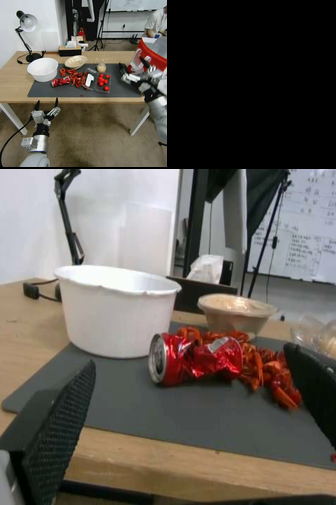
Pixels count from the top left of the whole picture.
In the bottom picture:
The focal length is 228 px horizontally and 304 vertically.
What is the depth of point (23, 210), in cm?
76.2
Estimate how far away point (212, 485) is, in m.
0.191
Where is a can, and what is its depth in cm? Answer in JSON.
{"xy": [195, 358], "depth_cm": 31.4}
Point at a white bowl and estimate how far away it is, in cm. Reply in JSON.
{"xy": [115, 309], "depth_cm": 32.8}
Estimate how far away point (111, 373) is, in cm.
32.0
